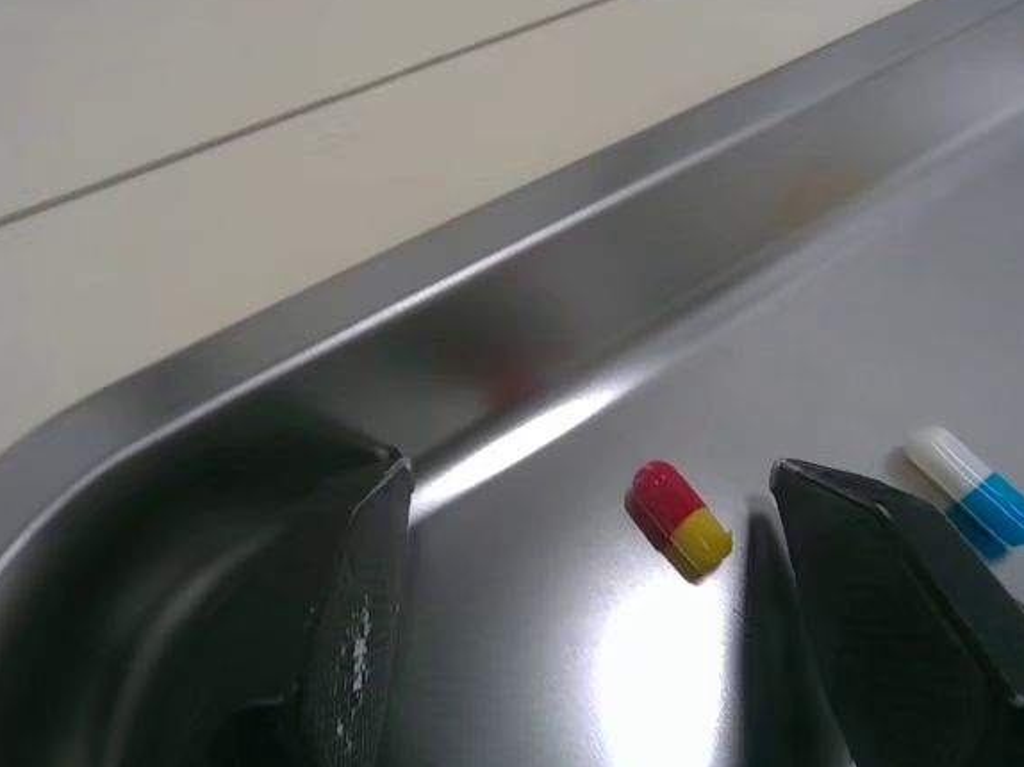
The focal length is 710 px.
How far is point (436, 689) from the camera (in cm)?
9.7
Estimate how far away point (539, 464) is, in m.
0.117
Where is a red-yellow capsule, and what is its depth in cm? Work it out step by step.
Pixel: (678, 519)
Edge pixels: (637, 472), (714, 568)
Apparent size = √((714 - 637)² + (568 - 472)²) = 123 px
Actual size ≈ 1.9 cm
Depth = focal length · actual size / apparent size = 710 · 1.9 / 123 = 11.0 cm
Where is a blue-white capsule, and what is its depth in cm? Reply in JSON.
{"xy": [976, 489], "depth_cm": 11.2}
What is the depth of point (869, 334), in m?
0.137
